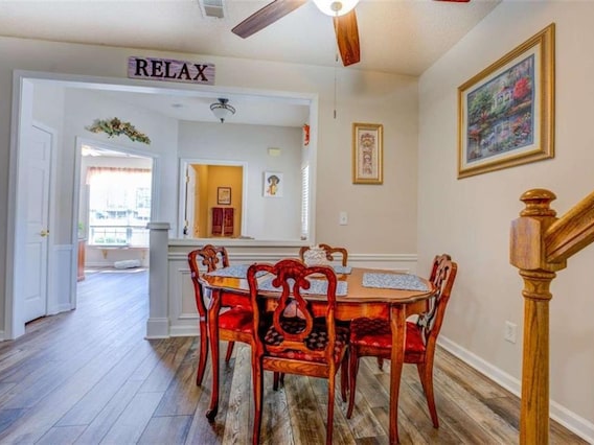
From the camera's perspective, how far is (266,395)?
1891 millimetres

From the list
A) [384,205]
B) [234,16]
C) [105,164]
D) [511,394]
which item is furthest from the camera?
[105,164]

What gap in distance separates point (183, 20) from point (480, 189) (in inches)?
102

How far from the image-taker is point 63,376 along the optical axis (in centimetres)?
211

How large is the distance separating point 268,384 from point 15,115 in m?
3.08

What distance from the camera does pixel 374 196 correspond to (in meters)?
3.08

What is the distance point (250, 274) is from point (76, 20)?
2547 millimetres

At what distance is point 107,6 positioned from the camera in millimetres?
2249

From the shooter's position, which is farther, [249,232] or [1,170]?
[249,232]

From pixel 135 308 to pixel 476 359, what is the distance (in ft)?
11.9

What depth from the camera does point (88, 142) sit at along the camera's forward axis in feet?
12.6

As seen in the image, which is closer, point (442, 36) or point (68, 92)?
point (442, 36)

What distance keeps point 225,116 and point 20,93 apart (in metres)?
2.13

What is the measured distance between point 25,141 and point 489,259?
13.1ft

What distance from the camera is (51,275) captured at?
347 cm

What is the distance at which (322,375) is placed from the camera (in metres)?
1.45

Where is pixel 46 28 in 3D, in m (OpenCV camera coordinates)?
(-2.04, -1.58, 2.53)

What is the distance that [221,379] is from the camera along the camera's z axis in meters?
2.08

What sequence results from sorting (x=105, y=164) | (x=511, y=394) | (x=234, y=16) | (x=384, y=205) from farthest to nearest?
1. (x=105, y=164)
2. (x=384, y=205)
3. (x=234, y=16)
4. (x=511, y=394)

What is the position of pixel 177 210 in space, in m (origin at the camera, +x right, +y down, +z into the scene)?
(-1.90, -0.19, 4.92)

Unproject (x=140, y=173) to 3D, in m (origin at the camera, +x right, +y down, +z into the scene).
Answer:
(-3.80, -1.18, 7.53)

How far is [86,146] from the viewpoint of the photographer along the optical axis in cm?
393

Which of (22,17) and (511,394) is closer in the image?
(511,394)
